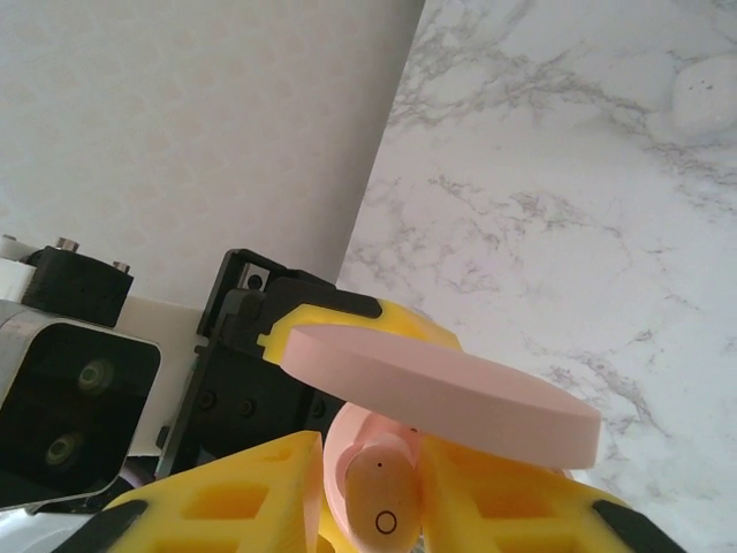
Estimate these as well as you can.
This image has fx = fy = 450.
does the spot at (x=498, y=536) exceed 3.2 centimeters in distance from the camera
Yes.
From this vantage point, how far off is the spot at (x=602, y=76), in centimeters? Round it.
Approx. 44 centimeters.
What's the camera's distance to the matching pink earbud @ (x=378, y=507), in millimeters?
Approx. 82 millimeters.
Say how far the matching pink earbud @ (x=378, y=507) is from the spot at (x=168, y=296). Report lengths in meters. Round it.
Approx. 0.64 meters.
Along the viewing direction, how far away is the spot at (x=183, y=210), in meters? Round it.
Approx. 0.63 meters.
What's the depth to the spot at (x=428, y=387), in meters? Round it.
Approx. 0.07 meters.
